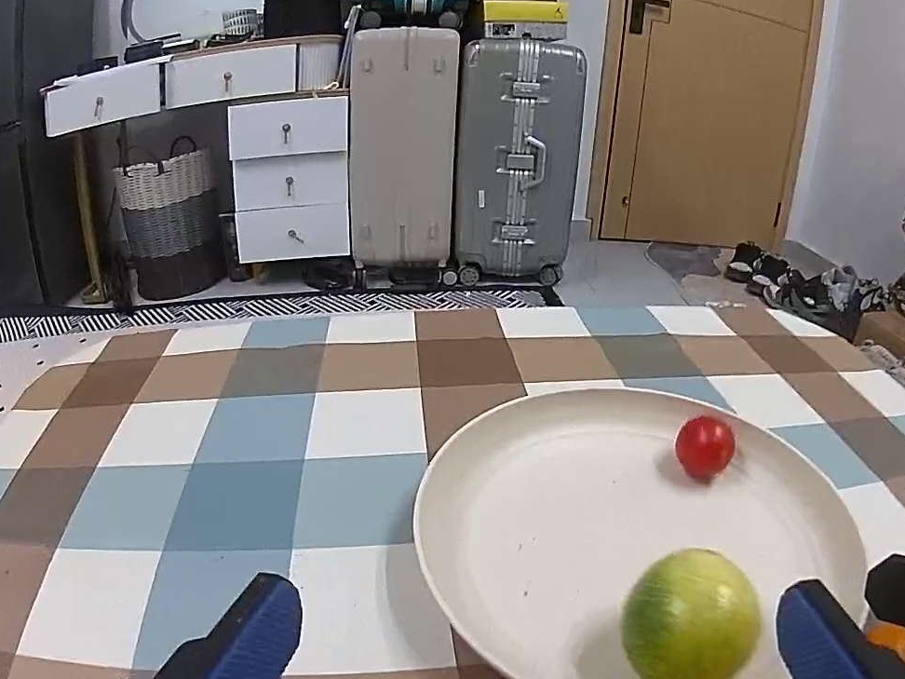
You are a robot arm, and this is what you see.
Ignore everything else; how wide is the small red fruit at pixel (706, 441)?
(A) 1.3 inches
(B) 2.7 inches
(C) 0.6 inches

(A) 1.3 inches

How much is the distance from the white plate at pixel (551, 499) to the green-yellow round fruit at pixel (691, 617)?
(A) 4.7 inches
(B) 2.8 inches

(A) 4.7 inches

